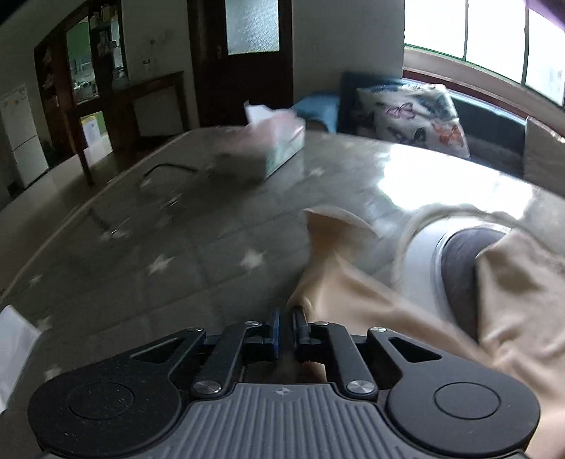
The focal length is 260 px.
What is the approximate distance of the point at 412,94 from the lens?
3.935ft

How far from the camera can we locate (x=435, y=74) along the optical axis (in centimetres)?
160.5

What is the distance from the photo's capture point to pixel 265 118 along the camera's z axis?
0.322m

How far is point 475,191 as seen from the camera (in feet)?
1.069

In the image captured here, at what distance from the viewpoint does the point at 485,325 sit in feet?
0.525

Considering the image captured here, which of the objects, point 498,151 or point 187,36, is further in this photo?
point 187,36

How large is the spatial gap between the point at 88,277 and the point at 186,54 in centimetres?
225.0

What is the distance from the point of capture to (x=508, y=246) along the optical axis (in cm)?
21.1

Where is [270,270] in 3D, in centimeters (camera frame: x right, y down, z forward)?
(-1.1, 1.9, 21.9)

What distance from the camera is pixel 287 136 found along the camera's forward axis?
34.6cm

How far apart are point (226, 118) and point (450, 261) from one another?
2.312 meters

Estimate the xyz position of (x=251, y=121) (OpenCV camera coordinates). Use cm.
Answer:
(-4.0, -15.7, 29.5)

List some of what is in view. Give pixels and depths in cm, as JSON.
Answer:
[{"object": "tissue box", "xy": [279, 138], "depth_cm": 33.0}, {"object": "beige garment", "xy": [376, 303], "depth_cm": 17.5}, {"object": "grey star-quilted table cover", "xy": [198, 254], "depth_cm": 23.4}]

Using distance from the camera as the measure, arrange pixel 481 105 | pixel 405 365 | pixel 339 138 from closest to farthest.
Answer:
pixel 405 365
pixel 339 138
pixel 481 105

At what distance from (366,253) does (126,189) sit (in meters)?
0.340

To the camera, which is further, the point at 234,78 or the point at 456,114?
the point at 234,78

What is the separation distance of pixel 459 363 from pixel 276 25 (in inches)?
94.41

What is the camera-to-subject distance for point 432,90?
1173 mm
